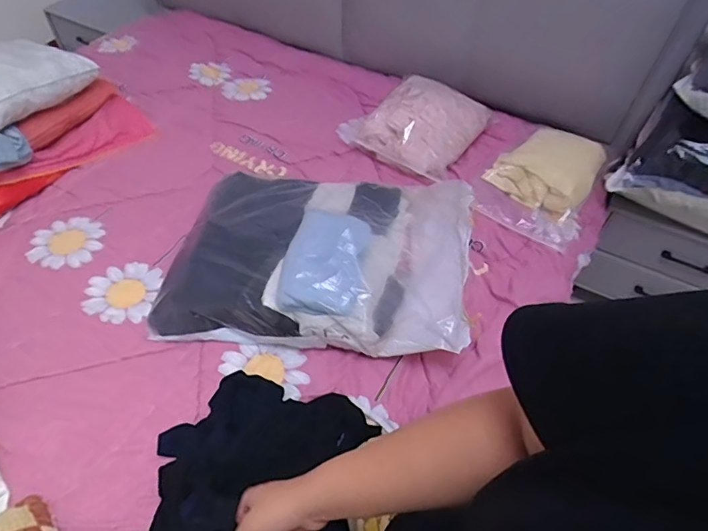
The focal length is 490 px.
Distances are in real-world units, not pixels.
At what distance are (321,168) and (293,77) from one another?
0.430m

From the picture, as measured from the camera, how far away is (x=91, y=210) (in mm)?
1196

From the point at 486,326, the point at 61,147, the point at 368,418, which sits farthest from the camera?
the point at 61,147

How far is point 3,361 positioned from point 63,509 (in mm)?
339

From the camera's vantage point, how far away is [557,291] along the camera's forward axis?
1101mm

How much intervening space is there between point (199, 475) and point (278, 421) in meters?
0.153

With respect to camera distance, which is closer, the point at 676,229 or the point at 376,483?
the point at 376,483

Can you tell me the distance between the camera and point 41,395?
91.4 cm

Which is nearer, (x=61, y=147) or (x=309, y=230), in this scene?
(x=309, y=230)

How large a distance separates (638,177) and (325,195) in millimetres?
683

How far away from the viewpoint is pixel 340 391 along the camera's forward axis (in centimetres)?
92.0

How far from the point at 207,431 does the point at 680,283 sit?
1226 millimetres

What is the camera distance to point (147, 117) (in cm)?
143.2

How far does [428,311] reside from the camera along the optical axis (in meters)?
0.881

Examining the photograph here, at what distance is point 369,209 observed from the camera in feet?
3.329

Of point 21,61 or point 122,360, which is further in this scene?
point 21,61

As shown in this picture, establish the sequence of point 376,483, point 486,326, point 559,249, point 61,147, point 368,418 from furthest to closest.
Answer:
point 61,147 → point 559,249 → point 486,326 → point 368,418 → point 376,483

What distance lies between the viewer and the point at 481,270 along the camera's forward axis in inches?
43.68

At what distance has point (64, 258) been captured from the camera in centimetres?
109.8

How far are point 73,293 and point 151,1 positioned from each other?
1451 millimetres

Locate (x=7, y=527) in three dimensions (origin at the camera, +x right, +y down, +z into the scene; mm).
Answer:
(-522, 394, 708)

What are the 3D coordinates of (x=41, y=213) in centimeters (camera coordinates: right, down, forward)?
(-79.1, -13.1, 119.4)

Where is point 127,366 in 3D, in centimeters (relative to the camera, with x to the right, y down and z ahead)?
(-45.8, 20.4, 96.3)
